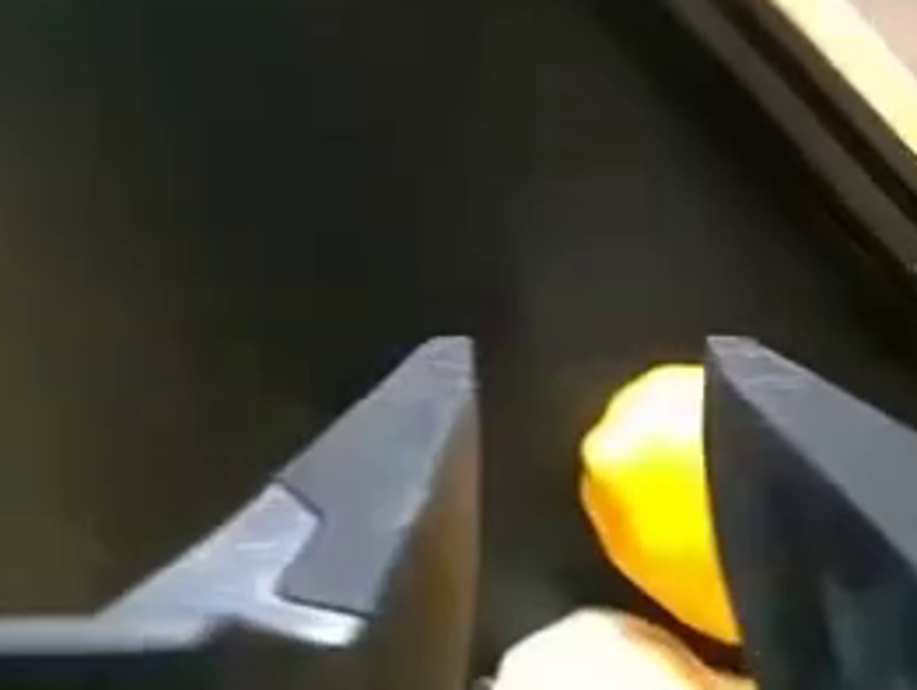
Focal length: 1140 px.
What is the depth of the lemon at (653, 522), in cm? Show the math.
True size ≈ 4.4 cm
Opposite edges: (633, 380), (667, 612)
Size in pixels = √((667 - 633)² + (612 - 380)²) = 234 px
Depth = focal length × true size / size in pixels = 1140 × 4.4 / 234 = 21.4 cm
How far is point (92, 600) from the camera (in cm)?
21.9
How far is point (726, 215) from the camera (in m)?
0.256
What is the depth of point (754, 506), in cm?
8.9
